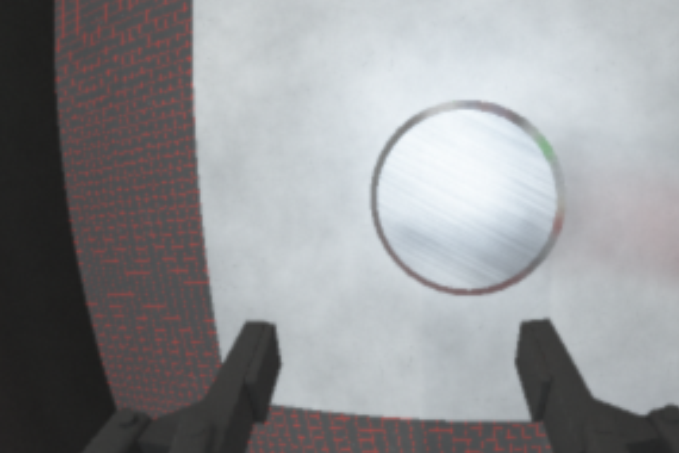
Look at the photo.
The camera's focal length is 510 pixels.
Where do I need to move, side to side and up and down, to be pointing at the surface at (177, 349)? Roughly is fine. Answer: Left: 0.17 metres and down: 0.17 metres.
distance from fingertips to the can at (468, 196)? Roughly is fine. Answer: 0.07 metres.
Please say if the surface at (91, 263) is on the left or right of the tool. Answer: Left.
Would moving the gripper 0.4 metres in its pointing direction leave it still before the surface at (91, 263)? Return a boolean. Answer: False
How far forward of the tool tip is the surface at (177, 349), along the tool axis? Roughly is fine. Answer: 0.19 metres.
